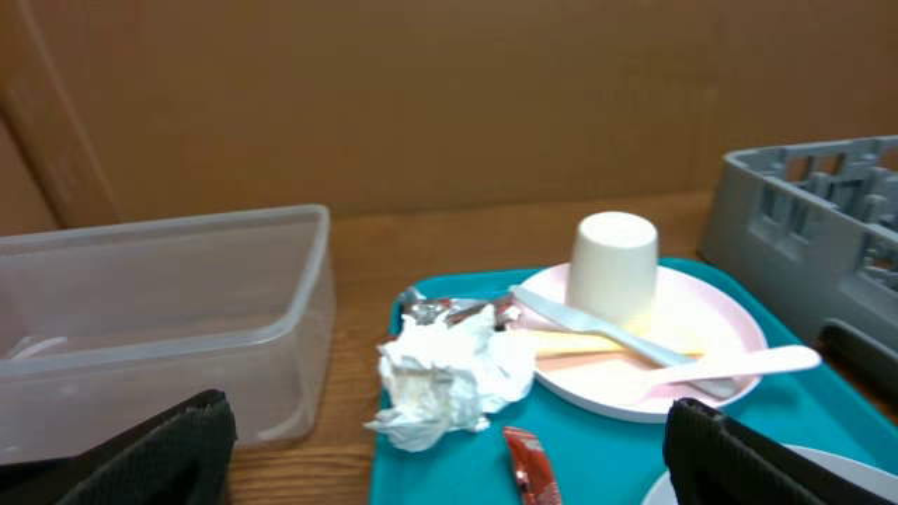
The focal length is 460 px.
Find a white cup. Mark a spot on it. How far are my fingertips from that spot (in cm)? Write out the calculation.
Where the fingertips would meet: pixel (445, 415), depth ≈ 9.5 cm
White cup: pixel (612, 278), depth ≈ 33.6 cm
Ahead = object depth - fingertip depth = 33.6 - 9.5 = 24.1 cm
Right of the fingertips ≈ 12.0 cm
Down from the fingertips ≈ -1.5 cm
Straight-line distance = sqrt(ahead^2 + right^2 + down^2) = sqrt(24.1^2 + 12.0^2 + (-1.5)^2) = 27.0 cm
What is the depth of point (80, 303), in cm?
42.1
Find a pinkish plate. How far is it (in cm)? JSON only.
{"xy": [693, 307], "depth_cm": 38.0}
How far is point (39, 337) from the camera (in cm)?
42.3
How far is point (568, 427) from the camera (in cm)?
29.5
